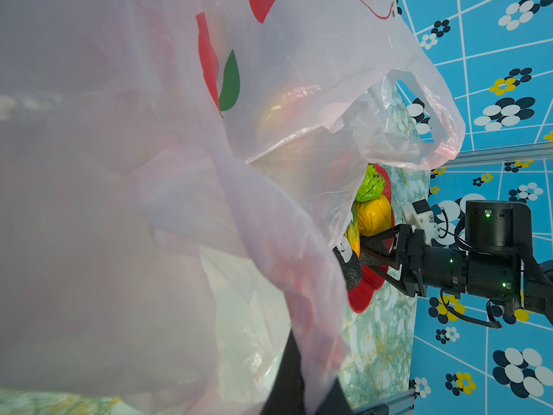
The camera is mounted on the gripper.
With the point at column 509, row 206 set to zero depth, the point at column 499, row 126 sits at 14 in.
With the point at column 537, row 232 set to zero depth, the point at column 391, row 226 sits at -7 in.
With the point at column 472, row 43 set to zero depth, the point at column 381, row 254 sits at -4 in.
